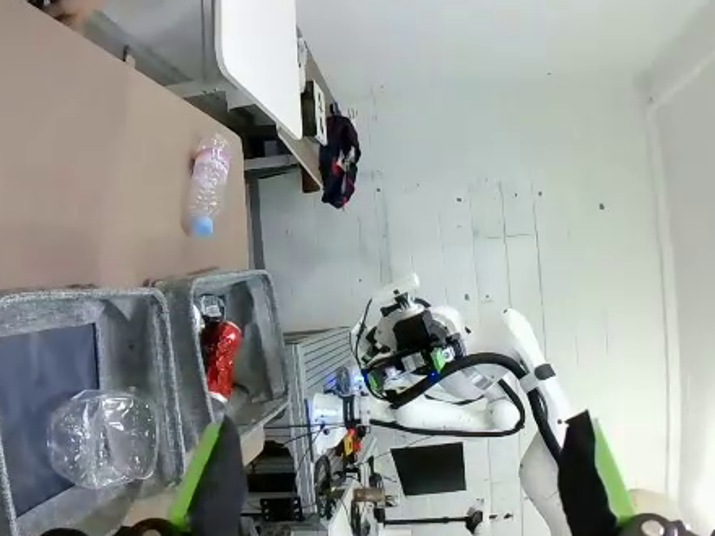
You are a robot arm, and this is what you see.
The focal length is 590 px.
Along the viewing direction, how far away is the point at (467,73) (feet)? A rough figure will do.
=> 11
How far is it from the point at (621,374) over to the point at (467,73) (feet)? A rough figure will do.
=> 7
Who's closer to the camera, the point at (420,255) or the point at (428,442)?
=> point at (428,442)
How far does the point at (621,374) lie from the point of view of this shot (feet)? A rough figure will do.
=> 11
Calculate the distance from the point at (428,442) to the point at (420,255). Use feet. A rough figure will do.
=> 4
